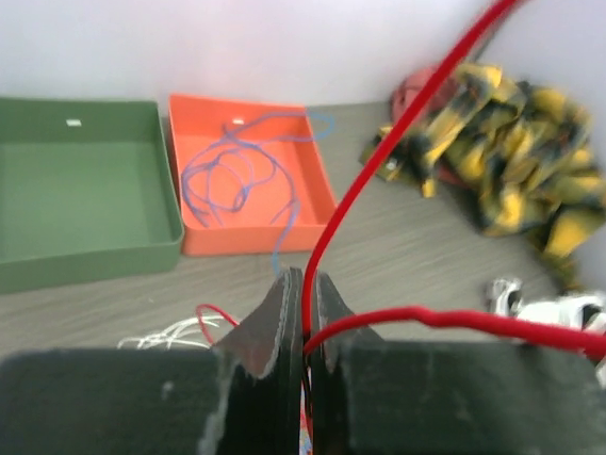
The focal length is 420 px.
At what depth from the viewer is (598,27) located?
1.911 feet

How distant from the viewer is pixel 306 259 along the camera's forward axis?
52.0 cm

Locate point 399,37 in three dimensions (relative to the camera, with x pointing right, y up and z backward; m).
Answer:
(0.154, 0.300, -0.657)

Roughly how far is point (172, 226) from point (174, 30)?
22.8 cm

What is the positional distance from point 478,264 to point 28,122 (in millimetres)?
606

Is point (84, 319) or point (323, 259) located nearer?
point (84, 319)

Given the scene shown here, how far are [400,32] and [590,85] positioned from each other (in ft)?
0.961

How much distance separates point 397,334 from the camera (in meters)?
0.498

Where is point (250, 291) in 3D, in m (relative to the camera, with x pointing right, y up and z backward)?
(-0.058, -0.072, -0.470)

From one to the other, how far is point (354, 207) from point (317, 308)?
501mm

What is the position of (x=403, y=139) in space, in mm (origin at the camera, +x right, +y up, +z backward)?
(145, 128, -603)

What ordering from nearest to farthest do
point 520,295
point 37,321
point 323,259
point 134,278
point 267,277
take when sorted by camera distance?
point 37,321
point 134,278
point 267,277
point 323,259
point 520,295

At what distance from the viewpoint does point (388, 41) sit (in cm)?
65.1

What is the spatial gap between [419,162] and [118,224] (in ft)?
1.339

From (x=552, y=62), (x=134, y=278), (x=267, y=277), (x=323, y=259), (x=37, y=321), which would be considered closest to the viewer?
(x=37, y=321)

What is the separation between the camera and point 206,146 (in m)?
0.573

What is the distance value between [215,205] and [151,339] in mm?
180

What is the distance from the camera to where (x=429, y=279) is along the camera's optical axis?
56.3 centimetres

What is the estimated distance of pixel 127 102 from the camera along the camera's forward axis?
48.6 cm

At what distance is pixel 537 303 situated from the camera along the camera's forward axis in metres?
0.545

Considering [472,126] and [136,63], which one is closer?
[136,63]

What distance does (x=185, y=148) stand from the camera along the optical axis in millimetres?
558

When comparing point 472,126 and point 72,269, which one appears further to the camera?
point 472,126
